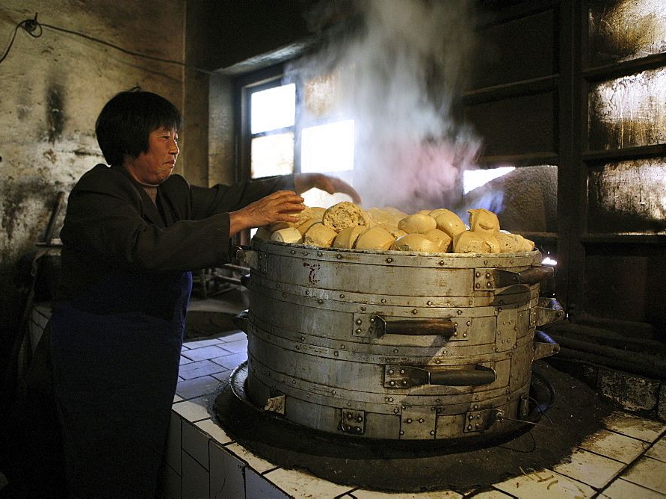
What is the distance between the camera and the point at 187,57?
6.39m

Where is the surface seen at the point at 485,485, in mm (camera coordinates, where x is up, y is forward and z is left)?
(-940, 1775, -605)

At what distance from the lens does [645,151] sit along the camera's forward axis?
2.79 metres

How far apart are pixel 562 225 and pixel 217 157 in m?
4.66

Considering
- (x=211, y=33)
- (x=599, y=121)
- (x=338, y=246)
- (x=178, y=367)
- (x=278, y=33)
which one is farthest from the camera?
(x=211, y=33)

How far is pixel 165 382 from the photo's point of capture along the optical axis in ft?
7.91

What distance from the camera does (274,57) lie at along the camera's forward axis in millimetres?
5484

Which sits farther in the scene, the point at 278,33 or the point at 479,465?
the point at 278,33

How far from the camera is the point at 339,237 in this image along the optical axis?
2.10m

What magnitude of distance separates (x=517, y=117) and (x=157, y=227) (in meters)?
2.76

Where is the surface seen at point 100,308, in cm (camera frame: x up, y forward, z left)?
(-30, 226, 119)

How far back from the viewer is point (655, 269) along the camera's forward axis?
9.31ft

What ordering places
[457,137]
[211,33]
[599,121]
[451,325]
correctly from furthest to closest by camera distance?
[211,33]
[457,137]
[599,121]
[451,325]

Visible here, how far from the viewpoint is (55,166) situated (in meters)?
5.58

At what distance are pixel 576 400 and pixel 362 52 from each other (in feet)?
11.5

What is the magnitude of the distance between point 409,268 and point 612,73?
2240mm

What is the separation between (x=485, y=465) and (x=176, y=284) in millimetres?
1753

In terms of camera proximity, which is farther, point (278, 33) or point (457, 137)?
point (278, 33)

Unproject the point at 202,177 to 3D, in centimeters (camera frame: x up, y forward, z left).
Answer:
(102, 630, 186)

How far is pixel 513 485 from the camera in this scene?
179 centimetres

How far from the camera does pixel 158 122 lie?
231 cm

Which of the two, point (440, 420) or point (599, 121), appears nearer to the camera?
point (440, 420)

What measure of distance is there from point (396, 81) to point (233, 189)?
1933 mm
